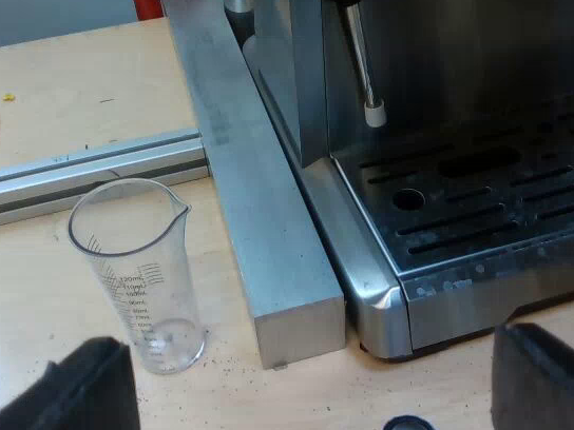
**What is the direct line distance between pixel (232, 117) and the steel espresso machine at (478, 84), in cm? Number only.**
17.3

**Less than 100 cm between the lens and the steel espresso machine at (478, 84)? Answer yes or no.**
yes

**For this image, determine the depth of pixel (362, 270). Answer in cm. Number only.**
35.5

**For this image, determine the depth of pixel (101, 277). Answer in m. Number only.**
0.309

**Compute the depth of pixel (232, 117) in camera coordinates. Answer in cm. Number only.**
47.3

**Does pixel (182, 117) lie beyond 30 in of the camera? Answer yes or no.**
no

